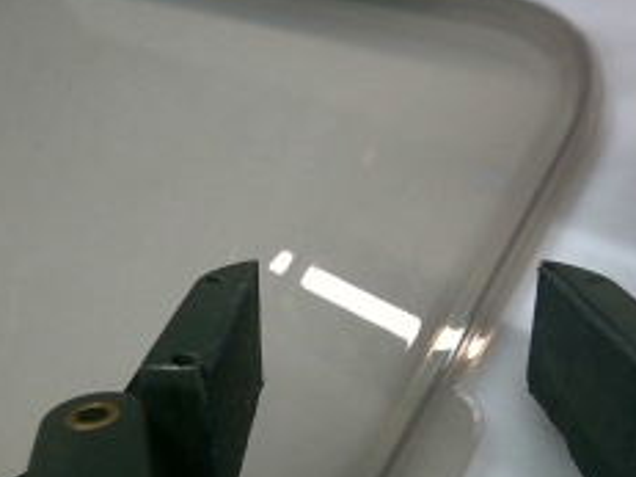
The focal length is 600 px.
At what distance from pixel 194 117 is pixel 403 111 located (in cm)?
6.7

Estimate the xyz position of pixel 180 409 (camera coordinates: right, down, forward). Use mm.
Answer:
(-16, 20, 70)

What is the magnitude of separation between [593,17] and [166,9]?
14.4cm

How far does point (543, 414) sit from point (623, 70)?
84mm

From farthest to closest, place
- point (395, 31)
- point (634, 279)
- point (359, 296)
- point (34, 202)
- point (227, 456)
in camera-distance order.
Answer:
point (34, 202) → point (395, 31) → point (359, 296) → point (634, 279) → point (227, 456)

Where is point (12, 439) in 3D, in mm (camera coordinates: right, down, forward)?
(-77, 51, 150)

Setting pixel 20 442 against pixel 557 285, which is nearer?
pixel 557 285

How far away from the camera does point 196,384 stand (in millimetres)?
69

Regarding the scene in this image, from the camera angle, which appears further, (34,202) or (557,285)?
(34,202)

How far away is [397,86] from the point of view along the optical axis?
0.16 m

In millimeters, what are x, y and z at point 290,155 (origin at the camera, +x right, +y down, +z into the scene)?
(-7, -22, 164)

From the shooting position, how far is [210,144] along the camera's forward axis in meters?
0.18

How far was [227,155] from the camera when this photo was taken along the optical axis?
17.3cm

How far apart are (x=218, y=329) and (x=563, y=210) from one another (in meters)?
0.08

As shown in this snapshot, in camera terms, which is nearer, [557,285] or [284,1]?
[557,285]

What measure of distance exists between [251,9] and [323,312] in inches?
4.52

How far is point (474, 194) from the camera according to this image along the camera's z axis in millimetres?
137

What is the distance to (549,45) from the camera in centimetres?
14.8

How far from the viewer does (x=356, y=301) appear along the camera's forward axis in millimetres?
134

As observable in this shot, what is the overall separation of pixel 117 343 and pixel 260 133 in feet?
0.23

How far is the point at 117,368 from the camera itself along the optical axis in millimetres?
150

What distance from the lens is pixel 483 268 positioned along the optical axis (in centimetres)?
12.7

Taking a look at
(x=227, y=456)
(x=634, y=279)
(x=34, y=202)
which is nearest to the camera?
(x=227, y=456)
